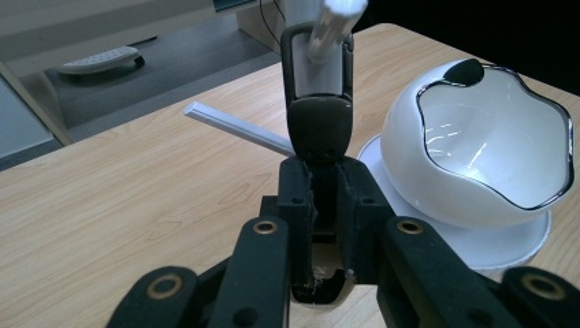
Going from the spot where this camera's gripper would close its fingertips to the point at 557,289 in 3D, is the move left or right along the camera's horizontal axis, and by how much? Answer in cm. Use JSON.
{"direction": "right", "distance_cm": 4.0}

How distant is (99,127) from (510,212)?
157.7 cm

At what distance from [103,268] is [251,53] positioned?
170.1 cm

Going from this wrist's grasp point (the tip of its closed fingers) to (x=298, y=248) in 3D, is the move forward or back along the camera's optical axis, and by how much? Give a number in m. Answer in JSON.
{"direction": "back", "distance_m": 0.033}

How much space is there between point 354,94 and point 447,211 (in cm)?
23.5

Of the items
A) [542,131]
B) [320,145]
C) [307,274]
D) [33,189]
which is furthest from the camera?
[33,189]

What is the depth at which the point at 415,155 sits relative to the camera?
201 mm

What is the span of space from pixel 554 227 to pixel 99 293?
38.6cm

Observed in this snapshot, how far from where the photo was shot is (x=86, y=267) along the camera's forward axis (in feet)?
0.825

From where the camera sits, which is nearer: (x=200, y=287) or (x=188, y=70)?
(x=200, y=287)

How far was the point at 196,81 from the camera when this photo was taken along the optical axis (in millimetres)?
1597

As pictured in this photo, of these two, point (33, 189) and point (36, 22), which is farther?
point (36, 22)

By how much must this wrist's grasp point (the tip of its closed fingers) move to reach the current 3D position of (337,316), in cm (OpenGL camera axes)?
(2.5, -10.4, -10.2)

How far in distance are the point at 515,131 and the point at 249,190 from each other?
0.245 metres

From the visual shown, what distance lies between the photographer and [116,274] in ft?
0.806

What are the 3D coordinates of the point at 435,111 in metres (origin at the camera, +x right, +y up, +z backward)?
(0.131, 0.048, -0.266)

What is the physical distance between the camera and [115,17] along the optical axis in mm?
1135

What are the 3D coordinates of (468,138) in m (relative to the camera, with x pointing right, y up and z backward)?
(0.168, 0.024, -0.279)

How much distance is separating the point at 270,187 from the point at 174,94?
1393 millimetres

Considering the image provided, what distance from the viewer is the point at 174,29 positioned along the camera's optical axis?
1.289 meters

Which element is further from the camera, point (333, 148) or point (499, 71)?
point (499, 71)

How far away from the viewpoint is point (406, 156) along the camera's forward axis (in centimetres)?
20.8

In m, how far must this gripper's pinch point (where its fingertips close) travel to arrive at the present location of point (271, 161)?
0.215

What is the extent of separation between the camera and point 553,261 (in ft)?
0.774

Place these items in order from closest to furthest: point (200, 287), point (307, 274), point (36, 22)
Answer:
point (200, 287) < point (307, 274) < point (36, 22)

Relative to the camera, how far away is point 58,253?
0.262 meters

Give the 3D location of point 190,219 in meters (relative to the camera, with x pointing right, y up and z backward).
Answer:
(-0.094, -0.052, -0.279)
